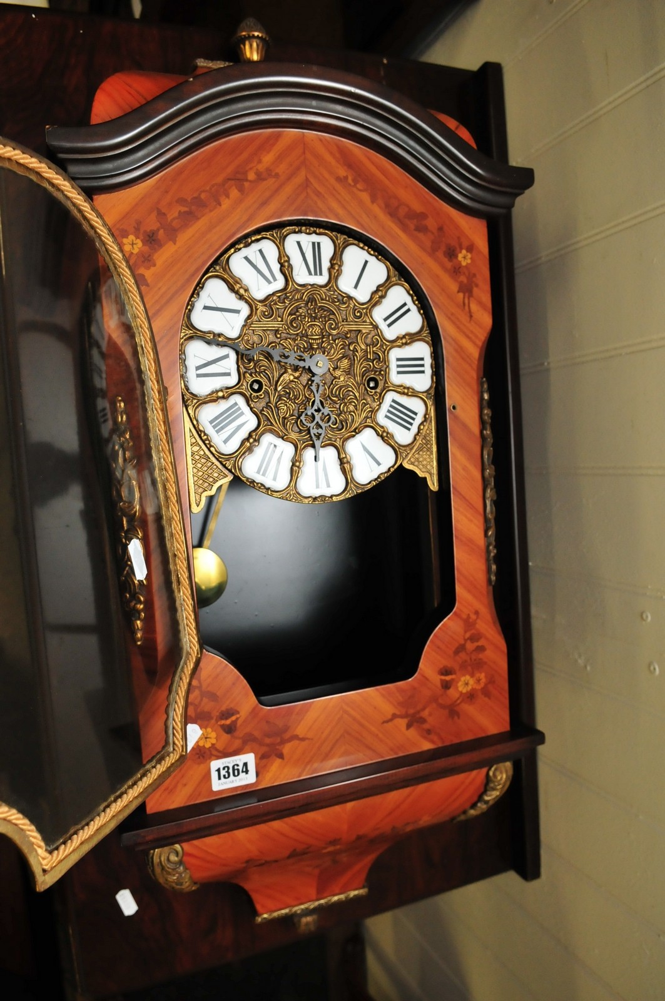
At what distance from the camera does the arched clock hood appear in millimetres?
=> Around 800mm.
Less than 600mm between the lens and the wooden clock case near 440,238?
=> Nope.
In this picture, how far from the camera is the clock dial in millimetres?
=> Around 819mm.
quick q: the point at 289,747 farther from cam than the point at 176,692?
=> Yep.
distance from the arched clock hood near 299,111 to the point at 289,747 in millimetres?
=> Around 494mm.
